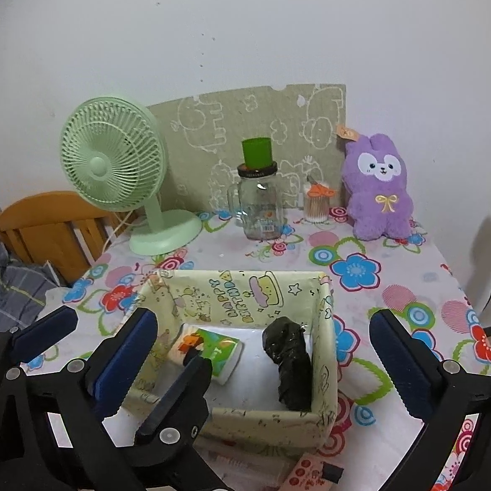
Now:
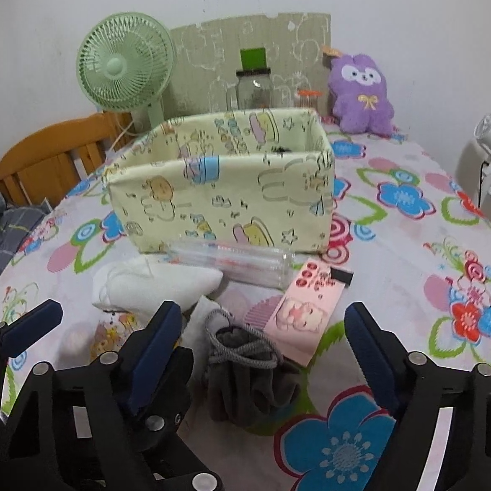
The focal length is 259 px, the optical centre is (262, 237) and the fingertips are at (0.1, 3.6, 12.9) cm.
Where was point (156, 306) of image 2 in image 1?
out of view
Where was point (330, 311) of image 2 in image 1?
out of view
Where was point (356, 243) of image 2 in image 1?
[354, 428]
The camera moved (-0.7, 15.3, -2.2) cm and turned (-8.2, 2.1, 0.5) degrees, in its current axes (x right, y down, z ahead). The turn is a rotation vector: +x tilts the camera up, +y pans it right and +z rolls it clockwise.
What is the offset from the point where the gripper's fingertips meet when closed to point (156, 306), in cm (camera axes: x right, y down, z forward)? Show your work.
In image 1: out of view, so can't triangulate
Estimated depth ≈ 15.6 cm
Right of the camera ≈ -7.0 cm
Down from the camera ≈ 4.5 cm
From the fingertips = (right, down, depth) − fingertips = (-7.0, 4.5, 15.6) − (0.1, 3.6, 12.9) = (-7.1, 0.9, 2.7) cm
Between the fingers? no
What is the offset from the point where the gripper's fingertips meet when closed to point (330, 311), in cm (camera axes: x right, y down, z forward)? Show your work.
In image 1: out of view, so can't triangulate
Estimated depth ≈ 17.6 cm
Right of the camera ≈ 4.9 cm
Down from the camera ≈ 5.3 cm
From the fingertips = (right, down, depth) − fingertips = (4.9, 5.3, 17.6) − (0.1, 3.6, 12.9) = (4.8, 1.7, 4.7) cm
Between the fingers? no
